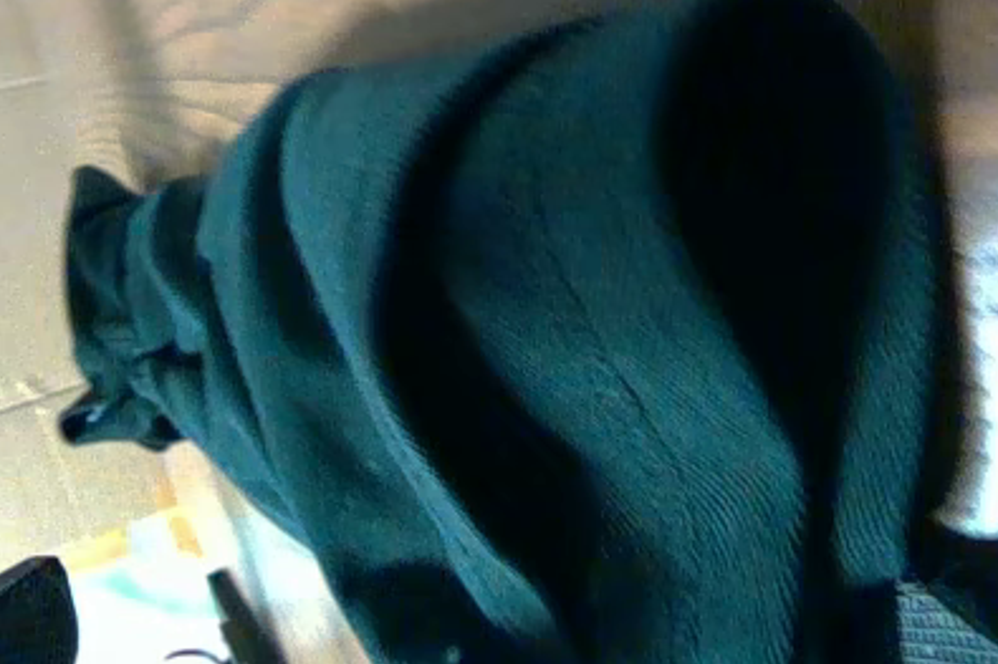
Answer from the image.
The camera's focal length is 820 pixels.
Q: Along the direction of approach, how far does the dark cloth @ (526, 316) lie ahead of the tips? In inches, please.
A: 0.4in.
Q: Distance and direction, both horizontal and vertical, from the gripper's aim to the dark cloth? In inches, please.
A: Right: 0.2in / up: 1.3in.
